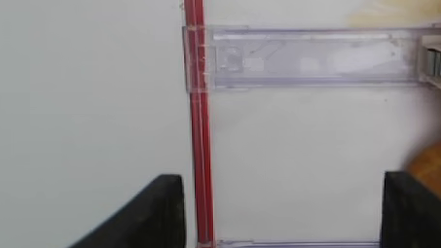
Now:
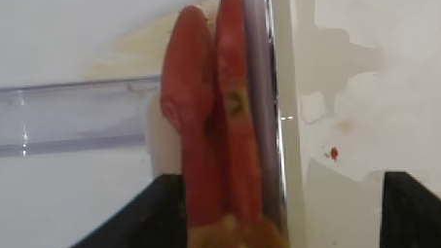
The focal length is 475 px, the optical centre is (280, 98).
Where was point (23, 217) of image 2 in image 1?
[275, 141]
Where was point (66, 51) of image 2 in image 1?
[342, 0]
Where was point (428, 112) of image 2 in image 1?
out of view
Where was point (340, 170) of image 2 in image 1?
out of view
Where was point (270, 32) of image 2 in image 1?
out of view
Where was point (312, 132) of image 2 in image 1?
out of view
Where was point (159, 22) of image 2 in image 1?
out of view
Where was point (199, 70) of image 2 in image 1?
out of view
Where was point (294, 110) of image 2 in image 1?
out of view
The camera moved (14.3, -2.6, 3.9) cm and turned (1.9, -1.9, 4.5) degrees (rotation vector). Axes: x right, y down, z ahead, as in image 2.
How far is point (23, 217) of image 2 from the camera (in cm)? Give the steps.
Same point in image 1: (275, 141)
Lens distortion: small
Without the rotation = (275, 141) rotated by (-1.9, 1.9, -4.5) degrees = (295, 157)
Parallax in x = 295 - 23 = 272 px
Pixels from centre = 295 - 280 = 15 px
Depth = (focal length * move right - pixels from centre * move ahead) / parallax = (475 * 14.3 - 15 * 3.9) / 272 = (6792.5 - 58.5) / 272 = 6734 / 272 = 24.8 cm
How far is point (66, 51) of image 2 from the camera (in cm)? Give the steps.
Same point in image 1: (342, 0)
Lens distortion: small
Without the rotation = (342, 0) rotated by (-1.9, 1.9, -4.5) degrees = (350, 11)
Parallax in x = 350 - 66 = 284 px
Pixels from centre = 350 - 280 = 70 px
Depth = (focal length * move right - pixels from centre * move ahead) / parallax = (475 * 14.3 - 70 * 3.9) / 284 = (6792.5 - 273) / 284 = 6519.5 / 284 = 23.0 cm
